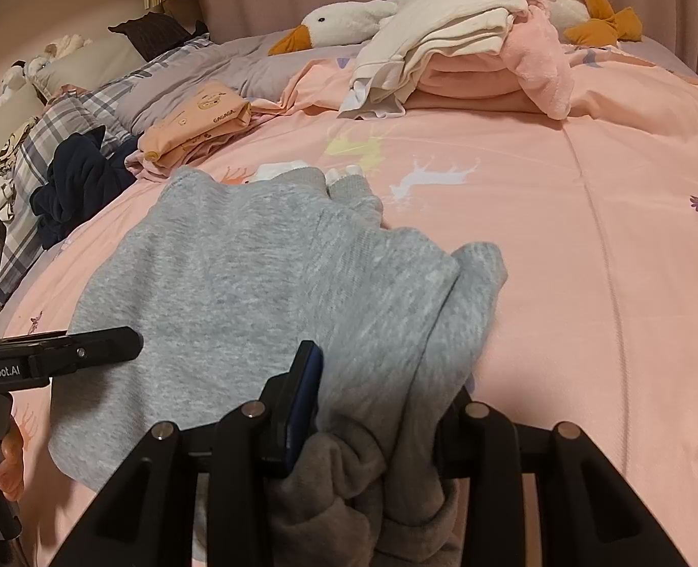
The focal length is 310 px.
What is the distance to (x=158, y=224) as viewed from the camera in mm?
179

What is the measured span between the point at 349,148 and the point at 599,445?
30.7cm

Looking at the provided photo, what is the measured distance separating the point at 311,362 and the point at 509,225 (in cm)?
15.0

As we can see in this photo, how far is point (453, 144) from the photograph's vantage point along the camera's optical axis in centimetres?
25.8

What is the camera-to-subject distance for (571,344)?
11.7 centimetres

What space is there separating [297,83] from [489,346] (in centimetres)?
45.5

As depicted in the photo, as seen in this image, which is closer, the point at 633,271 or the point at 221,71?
the point at 633,271

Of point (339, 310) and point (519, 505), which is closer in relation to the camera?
point (519, 505)

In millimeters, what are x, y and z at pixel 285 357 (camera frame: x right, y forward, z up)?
(-27, 125, -31)

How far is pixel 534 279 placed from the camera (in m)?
0.15

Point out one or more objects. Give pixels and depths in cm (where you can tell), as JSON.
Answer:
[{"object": "plush goose", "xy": [348, 22], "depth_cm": 54.3}, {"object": "dark blue garment", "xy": [79, 185]}]

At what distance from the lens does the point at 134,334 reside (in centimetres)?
13.9

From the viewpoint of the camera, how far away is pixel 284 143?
33.9 centimetres

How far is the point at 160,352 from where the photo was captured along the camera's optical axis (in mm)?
135

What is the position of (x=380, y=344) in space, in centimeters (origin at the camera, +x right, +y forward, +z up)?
(0.9, 9.3, -1.8)

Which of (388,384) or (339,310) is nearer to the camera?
(388,384)

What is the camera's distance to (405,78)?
0.29 meters

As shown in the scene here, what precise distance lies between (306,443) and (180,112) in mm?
488
